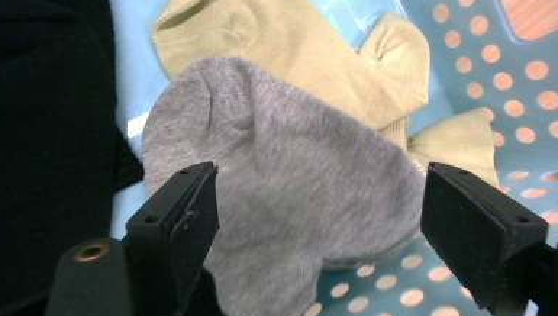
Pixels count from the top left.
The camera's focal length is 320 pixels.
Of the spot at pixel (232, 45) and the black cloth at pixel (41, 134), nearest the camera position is the black cloth at pixel (41, 134).
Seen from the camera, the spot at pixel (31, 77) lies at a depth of 0.113 m.
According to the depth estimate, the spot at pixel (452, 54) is 0.165 m from the camera.
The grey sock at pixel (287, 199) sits 0.110 m from the camera.
